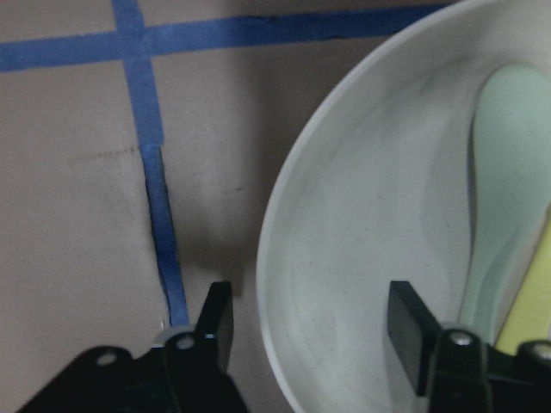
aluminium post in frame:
No
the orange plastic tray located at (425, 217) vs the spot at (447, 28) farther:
Orange plastic tray not found
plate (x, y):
(370, 223)
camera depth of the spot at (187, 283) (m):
0.169
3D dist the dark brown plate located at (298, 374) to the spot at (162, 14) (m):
Can't see any dark brown plate
